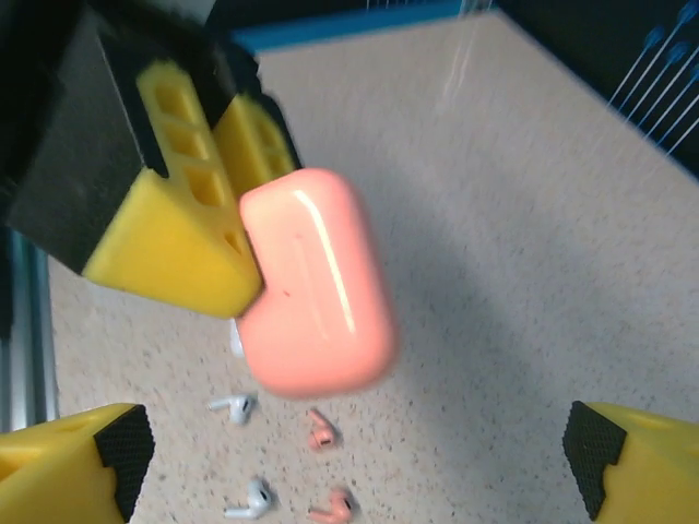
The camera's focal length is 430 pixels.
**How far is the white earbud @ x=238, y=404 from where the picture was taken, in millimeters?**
323 millimeters

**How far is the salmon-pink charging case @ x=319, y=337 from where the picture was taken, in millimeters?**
103 millimeters

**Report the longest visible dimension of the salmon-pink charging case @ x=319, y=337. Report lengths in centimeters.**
5.5 centimeters

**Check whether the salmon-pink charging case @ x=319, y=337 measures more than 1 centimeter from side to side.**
yes

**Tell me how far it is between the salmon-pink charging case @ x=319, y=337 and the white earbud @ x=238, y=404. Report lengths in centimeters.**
24.9 centimeters

